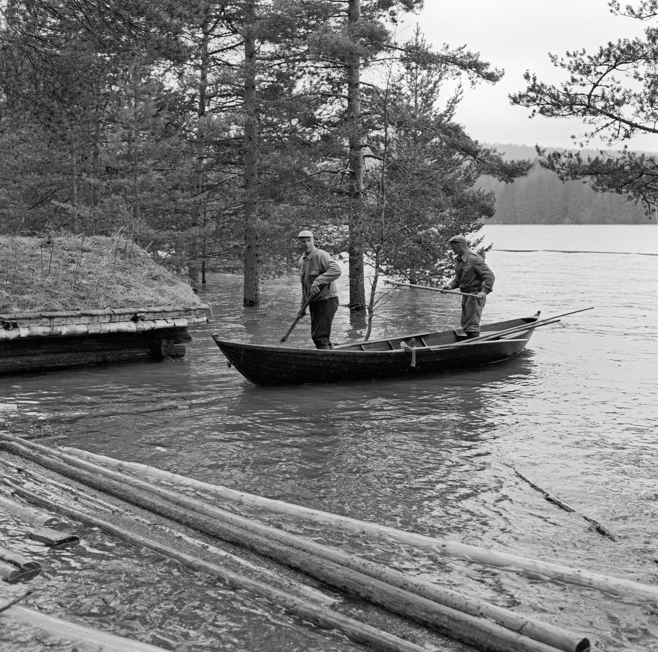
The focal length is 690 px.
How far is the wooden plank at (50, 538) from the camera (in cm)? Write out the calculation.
Edges: (29, 531), (73, 542)
Real size ≈ 30.7 cm
Size in the image = √((73 - 29)² + (542 - 531)²) = 45 px
Depth = focal length × real size / size in the image = 690 × 30.7 / 45 = 470.7 cm
